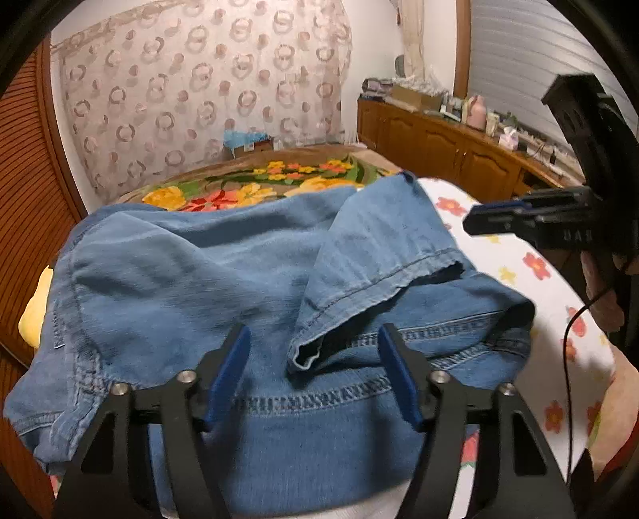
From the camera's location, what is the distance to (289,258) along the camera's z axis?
7.05 inches

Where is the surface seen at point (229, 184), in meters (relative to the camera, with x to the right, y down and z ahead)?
(-0.368, -0.377, 0.993)

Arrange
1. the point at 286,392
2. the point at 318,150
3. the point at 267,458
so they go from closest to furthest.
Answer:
the point at 267,458 → the point at 286,392 → the point at 318,150

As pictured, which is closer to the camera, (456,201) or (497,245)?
(497,245)

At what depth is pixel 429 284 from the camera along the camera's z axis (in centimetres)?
16.8

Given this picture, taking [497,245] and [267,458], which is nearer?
[267,458]

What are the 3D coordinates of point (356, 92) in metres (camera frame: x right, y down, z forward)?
(0.379, -1.564, 1.745)

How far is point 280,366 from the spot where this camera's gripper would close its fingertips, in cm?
3.1

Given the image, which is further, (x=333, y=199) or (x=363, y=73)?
(x=363, y=73)

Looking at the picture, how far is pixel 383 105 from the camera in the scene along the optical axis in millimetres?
1576

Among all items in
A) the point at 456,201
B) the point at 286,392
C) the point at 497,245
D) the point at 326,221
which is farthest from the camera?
the point at 456,201

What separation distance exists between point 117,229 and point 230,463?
171 millimetres

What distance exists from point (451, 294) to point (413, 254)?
4.2 centimetres

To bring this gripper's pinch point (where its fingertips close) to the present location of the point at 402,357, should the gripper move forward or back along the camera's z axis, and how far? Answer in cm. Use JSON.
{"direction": "back", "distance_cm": 4.3}

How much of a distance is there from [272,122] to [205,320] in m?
1.96

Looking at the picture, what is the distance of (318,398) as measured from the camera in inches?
5.03

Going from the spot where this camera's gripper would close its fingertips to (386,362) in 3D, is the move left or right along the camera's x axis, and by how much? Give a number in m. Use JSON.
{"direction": "right", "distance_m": 0.032}

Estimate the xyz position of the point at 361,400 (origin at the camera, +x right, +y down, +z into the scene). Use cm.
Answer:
(2.7, 7.5, 12.6)

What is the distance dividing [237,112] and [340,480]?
201.0 centimetres

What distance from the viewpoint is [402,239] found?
0.19 meters

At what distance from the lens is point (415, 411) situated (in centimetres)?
6.3

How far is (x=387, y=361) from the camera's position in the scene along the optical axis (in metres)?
0.10

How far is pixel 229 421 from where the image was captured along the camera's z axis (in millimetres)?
113

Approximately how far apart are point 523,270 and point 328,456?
1.059ft

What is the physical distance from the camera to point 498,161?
943 millimetres

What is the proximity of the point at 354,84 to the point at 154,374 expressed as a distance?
233.4 centimetres

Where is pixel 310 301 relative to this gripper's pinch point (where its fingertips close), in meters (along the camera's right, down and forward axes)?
(-0.001, -0.017, 0.011)
